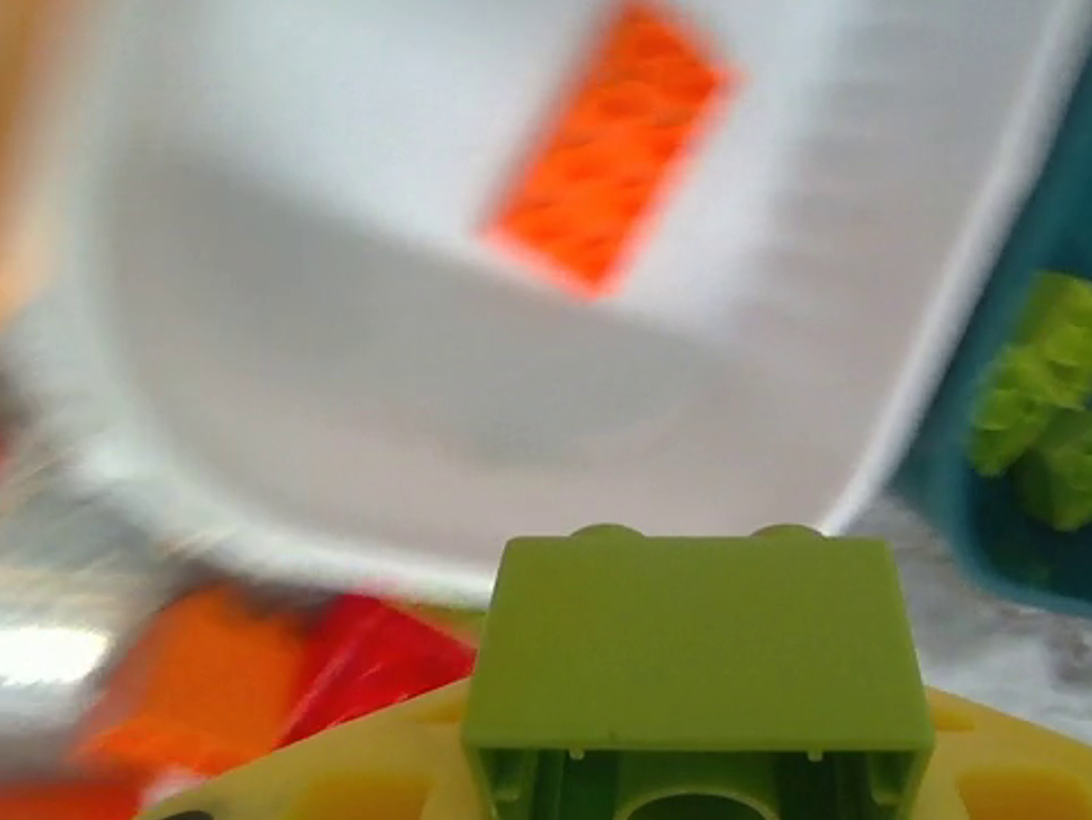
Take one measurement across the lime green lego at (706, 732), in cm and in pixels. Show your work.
Actual span ≈ 3.3 cm
Edge pixels: (464, 732), (931, 732)
Span in pixels = 931 - 464 = 467 px
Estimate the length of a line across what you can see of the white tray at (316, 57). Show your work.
Actual span ≈ 17.0 cm
Edge pixels: (64, 228), (1005, 228)
Span in pixels = 1005 - 64 = 941 px
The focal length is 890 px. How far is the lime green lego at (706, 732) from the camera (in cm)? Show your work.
Depth = focal length · actual span / span in pixels = 890 · 3.3 / 467 = 6.3 cm
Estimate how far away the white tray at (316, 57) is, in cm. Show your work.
Depth = focal length · actual span / span in pixels = 890 · 17.0 / 941 = 16.1 cm
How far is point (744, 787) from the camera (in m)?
0.070
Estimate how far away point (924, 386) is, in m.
0.198
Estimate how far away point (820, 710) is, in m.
0.063
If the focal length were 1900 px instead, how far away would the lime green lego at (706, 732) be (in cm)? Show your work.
Depth = focal length · actual span / span in pixels = 1900 · 3.3 / 467 = 13.4 cm
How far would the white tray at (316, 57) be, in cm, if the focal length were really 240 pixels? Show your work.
Depth = focal length · actual span / span in pixels = 240 · 17.0 / 941 = 4.3 cm
